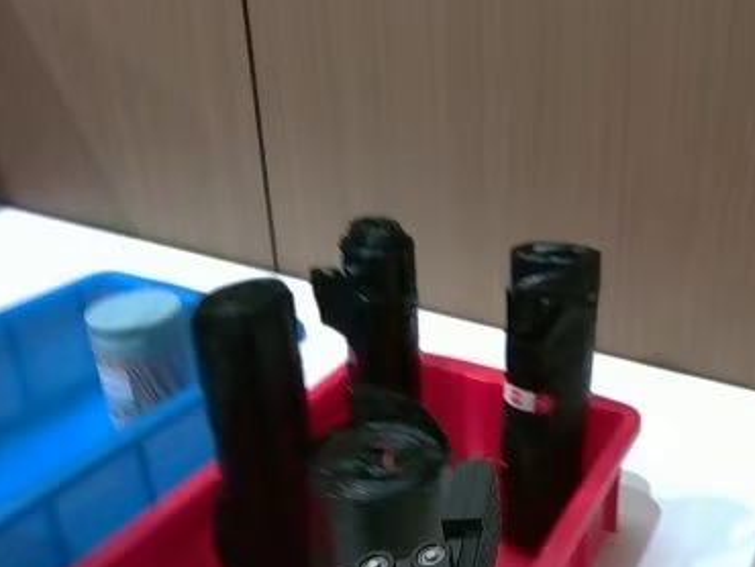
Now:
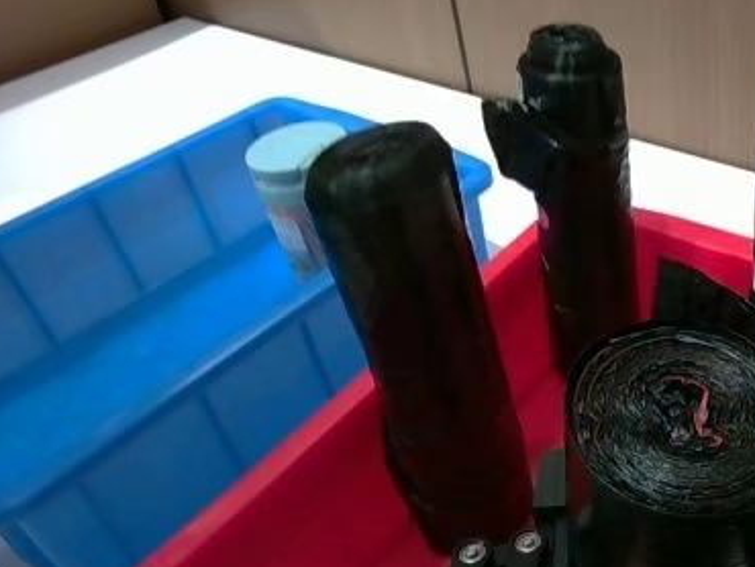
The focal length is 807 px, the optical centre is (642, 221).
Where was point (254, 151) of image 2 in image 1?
[93, 313]
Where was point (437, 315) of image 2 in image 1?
[276, 412]
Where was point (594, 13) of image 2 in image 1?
[392, 208]
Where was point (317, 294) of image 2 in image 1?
[159, 421]
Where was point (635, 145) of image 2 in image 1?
[423, 315]
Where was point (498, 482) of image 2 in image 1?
[308, 556]
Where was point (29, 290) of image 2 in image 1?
out of view
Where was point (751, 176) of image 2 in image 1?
hidden
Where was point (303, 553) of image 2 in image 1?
out of view
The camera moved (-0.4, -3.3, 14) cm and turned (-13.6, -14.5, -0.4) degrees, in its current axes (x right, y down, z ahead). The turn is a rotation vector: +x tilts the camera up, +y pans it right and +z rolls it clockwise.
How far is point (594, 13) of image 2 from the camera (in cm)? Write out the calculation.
Same point in image 1: (392, 208)
Lens distortion: small
Corrected for the turn = (392, 208) rotated by (13.6, 14.5, 0.4) degrees = (601, 15)
Disparity in x = 601 − 594 = 7 px, too small to triangulate
Estimated depth ≈ 52.3 cm
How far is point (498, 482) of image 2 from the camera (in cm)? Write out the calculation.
Same point in image 1: (308, 556)
Lens distortion: small
Corrected for the turn = (308, 556) rotated by (13.6, 14.5, 0.4) degrees = (541, 332)
Disparity in y = 332 − 482 = -150 px
Pixels from centre = 332 − 221 = 111 px
Depth = (focal length × move down − pixels from centre × move ahead) / disparity = (807 × (-3.3) − 111 × 14) / (-150) = (-2663.1 − 1554) / (-150) = -4217.1 / (-150) = 28.1 cm
